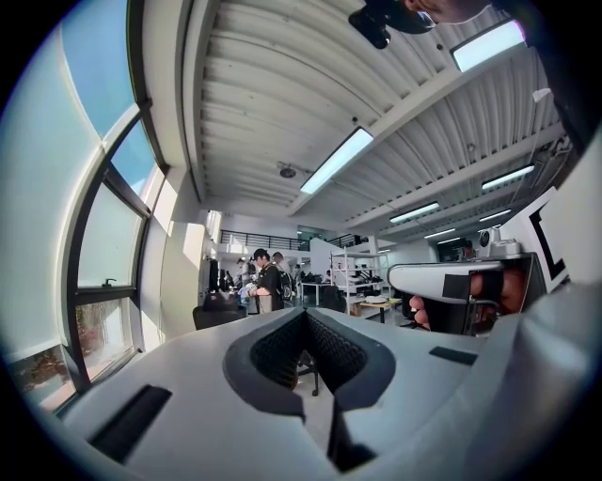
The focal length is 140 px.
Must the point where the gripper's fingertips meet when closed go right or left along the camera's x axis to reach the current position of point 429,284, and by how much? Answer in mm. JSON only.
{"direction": "right", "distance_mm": 98}

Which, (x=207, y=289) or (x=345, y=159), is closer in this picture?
(x=345, y=159)

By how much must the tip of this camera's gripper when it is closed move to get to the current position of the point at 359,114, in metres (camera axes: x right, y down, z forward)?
(0.586, -1.363, 1.024)

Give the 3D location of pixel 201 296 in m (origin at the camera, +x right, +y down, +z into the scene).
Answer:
(-1.128, 0.637, 1.338)

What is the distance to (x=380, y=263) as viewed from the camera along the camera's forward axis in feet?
14.344

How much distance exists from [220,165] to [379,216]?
3.381 metres

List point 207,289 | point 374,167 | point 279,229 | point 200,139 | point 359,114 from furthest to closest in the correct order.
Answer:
point 279,229
point 374,167
point 207,289
point 200,139
point 359,114

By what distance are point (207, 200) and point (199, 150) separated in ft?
4.180

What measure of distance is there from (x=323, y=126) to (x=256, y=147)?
846mm

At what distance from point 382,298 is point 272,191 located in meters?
2.903

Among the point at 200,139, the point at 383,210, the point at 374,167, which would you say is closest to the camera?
the point at 200,139

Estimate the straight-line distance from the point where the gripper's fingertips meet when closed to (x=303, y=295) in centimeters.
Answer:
514.0

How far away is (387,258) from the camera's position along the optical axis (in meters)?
4.130

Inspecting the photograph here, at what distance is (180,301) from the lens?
110.9cm

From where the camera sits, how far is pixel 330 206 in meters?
3.140

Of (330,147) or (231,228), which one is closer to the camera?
(330,147)

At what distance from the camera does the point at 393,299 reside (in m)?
2.441

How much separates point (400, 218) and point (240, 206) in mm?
3540

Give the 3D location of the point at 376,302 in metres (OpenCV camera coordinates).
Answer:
(1.370, 1.175, 2.335)

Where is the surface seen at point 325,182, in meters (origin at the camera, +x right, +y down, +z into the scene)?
(0.325, -0.798, 1.895)

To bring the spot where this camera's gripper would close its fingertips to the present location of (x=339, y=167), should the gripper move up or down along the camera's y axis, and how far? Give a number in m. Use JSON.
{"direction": "up", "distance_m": 0.887}

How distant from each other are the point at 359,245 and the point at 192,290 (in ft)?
15.814

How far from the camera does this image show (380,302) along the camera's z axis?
90.76 inches

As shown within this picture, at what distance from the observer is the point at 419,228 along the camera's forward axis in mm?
3960

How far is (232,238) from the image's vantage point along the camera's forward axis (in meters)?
5.115

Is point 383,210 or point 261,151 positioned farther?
point 383,210

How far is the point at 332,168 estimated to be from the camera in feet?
5.057
